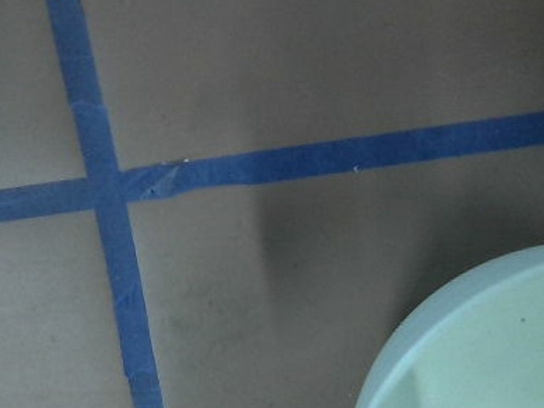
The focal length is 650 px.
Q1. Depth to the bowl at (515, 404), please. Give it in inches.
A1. 8.4 inches

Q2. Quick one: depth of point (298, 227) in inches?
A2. 7.9 inches

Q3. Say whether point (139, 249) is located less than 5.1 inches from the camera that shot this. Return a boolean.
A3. false

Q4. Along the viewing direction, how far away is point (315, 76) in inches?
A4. 7.6 inches

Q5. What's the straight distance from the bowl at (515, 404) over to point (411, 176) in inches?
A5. 3.3 inches

